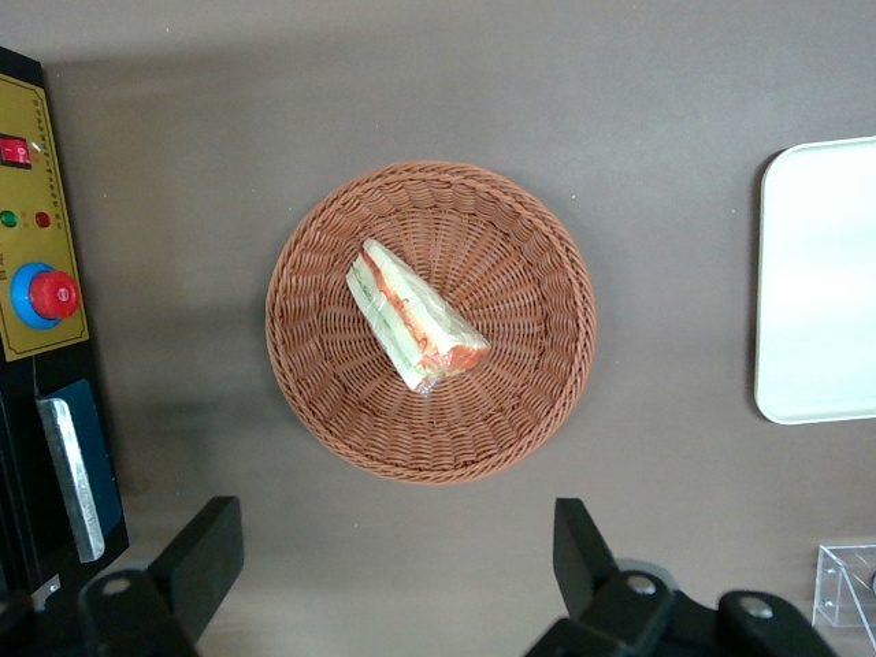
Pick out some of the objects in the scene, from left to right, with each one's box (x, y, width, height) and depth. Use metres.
1. black yellow control box: [0, 73, 88, 288], 0.458 m
2. brown wicker basket: [267, 162, 328, 323], 0.490 m
3. wrapped sandwich: [346, 240, 144, 154], 0.406 m
4. white tray: [756, 137, 120, 287], 0.510 m
5. clear acrylic box: [812, 545, 64, 105], 0.575 m

